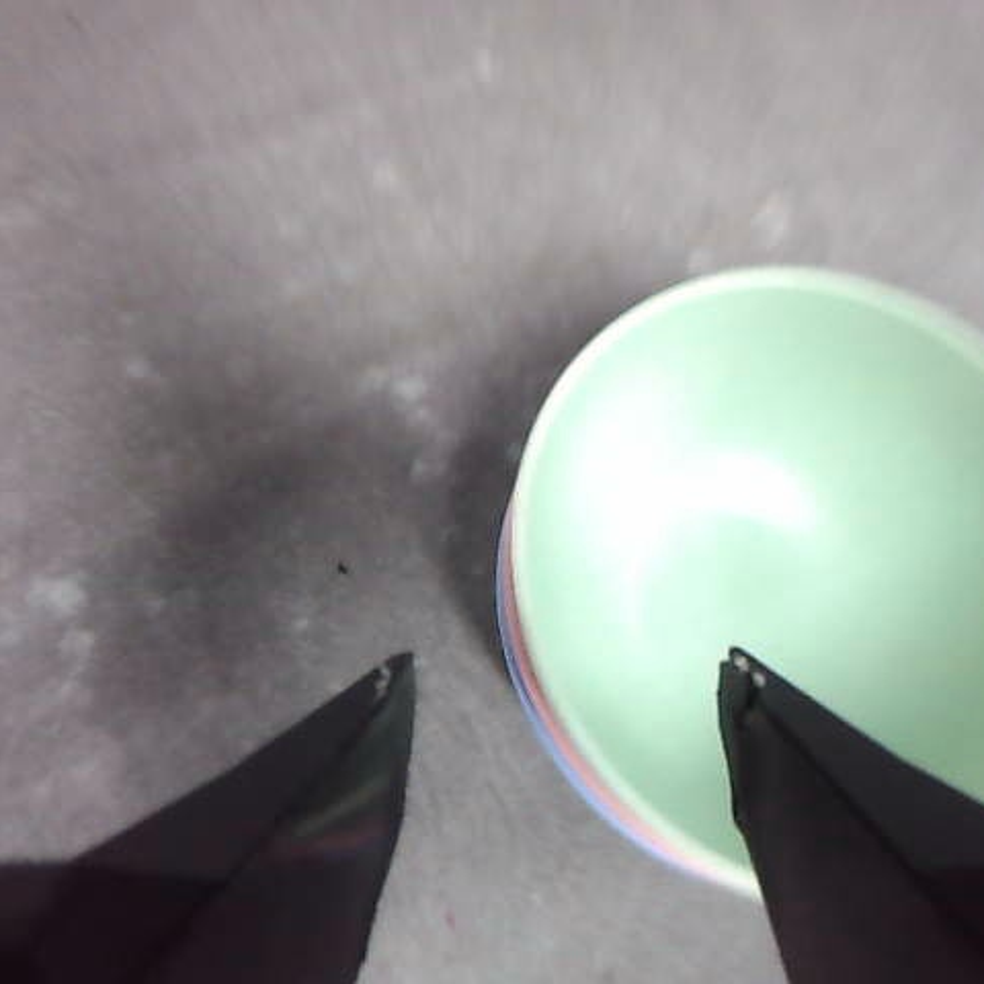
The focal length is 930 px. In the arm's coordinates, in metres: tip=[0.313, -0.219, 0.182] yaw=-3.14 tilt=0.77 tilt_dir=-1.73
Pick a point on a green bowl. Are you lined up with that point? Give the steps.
Green bowl: at (821, 556)
Where the gripper would land if lowered straight down: (489, 789)
Offset right in the image ≈ 0.103 m
Offset up in the image ≈ 0.071 m
Image right, in the arm's axes = (cos(yaw), sin(yaw)) = (cos(-3.14), sin(-3.14)) = (-1.000, -0.002)
Image up, in the arm's axes = (-sin(yaw), cos(yaw)) = (0.002, -1.000)
Move = offset right × image right + offset up × image up = 0.103 × (-1.000, -0.002) + 0.071 × (0.002, -1.000) = (-0.103, -0.071) m
Goal = tip + move = (0.313, -0.219) + (-0.103, -0.071) = (0.210, -0.290) m
Distance to move = √((-0.103)² + (-0.071)²) = 0.125 m
Lined up (within 0.02 m)? 0.125 ≥ 0.02, so no
